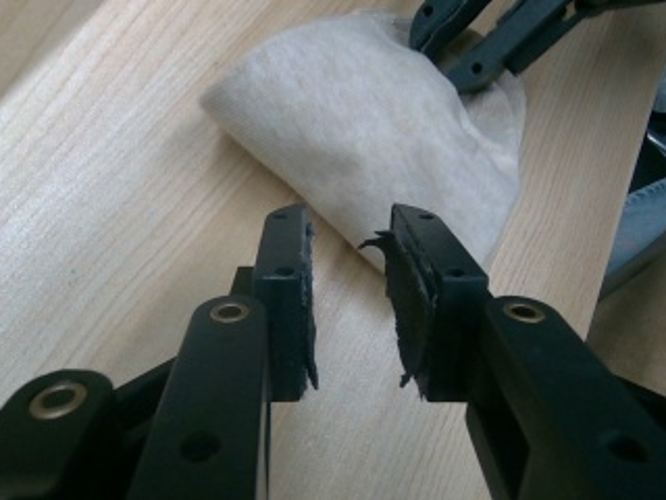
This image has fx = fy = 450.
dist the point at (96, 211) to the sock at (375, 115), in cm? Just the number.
8.4

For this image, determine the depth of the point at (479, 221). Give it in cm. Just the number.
12.7

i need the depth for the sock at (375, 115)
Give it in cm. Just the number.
12.5

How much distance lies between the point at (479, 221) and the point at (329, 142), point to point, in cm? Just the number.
4.7

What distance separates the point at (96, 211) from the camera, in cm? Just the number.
12.7

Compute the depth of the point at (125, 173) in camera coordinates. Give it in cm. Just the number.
13.2

